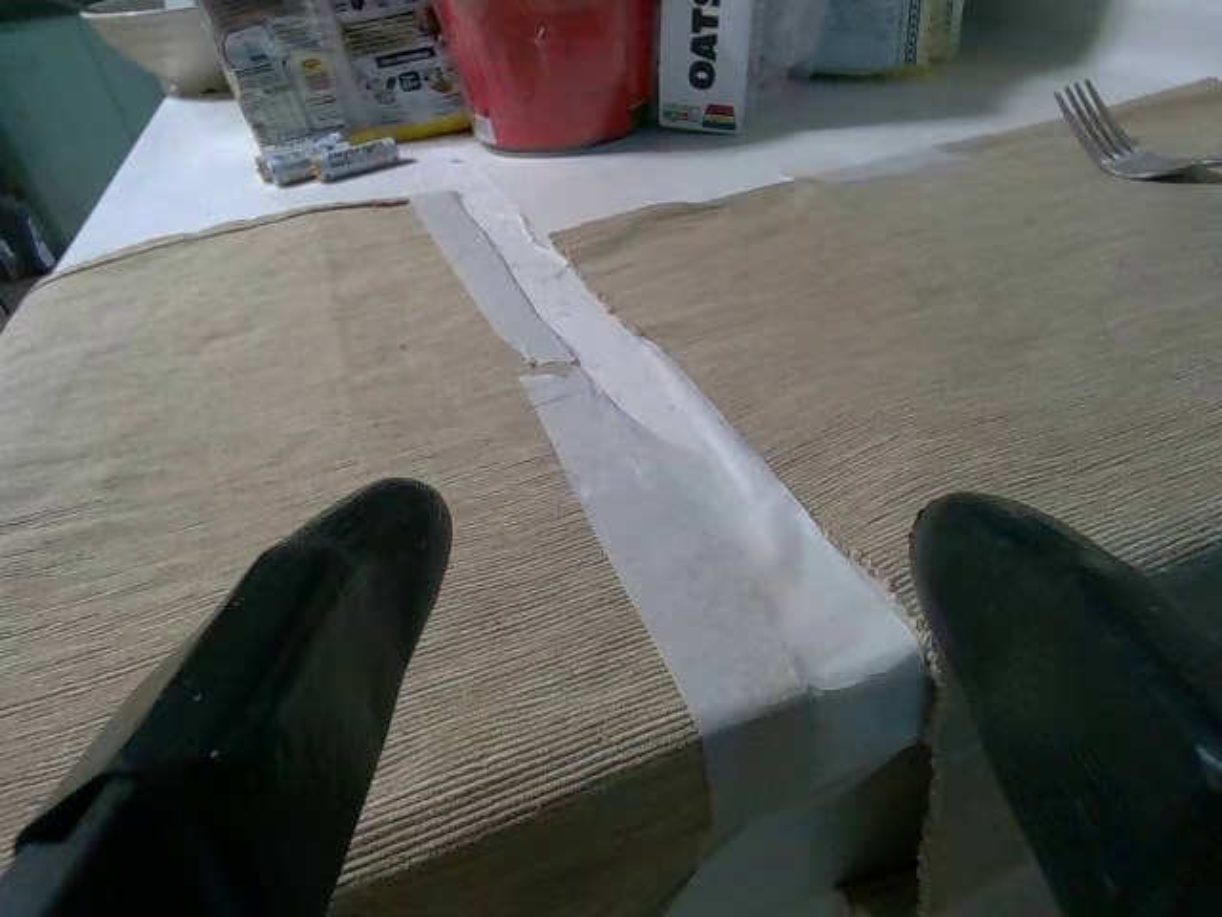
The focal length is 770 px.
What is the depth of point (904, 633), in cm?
14.5
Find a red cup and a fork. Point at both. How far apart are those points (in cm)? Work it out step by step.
Red cup: at (558, 71), depth ≈ 38.4 cm
Fork: at (1089, 115), depth ≈ 36.4 cm
Difference across the image ≈ 25.8 cm
Depth difference = 38.4 - 36.4 = 2.0 cm
Total distance = √(difference across the image² + depth difference²) = √(25.8² + 2.0²) = 25.9 cm
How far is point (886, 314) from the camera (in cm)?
23.7
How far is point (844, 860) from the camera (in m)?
0.211
